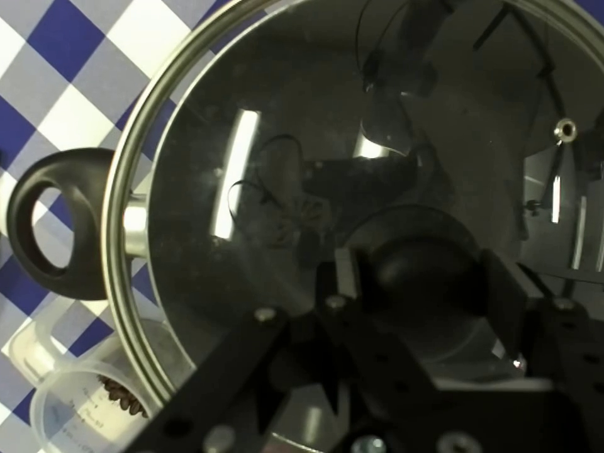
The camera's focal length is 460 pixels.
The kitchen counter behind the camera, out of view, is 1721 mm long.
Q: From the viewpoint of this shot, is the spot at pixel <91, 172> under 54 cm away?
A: yes
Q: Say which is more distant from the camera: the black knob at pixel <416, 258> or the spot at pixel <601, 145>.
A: the spot at pixel <601, 145>
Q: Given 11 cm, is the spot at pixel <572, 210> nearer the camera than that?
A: no
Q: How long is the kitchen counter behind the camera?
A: The kitchen counter behind the camera is 1721 mm long.
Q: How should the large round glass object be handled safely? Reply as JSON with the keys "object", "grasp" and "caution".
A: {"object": "glass lid", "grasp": "hold firmly by the black knob on top", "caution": "lift it level and set it down gently, as glass can break"}
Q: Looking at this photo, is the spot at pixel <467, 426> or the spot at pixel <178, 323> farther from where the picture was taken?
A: the spot at pixel <178, 323>
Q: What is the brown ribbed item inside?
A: The brown ribbed item is inside a translucent plastic container.
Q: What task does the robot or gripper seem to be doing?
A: Gripping or moving a pot lid
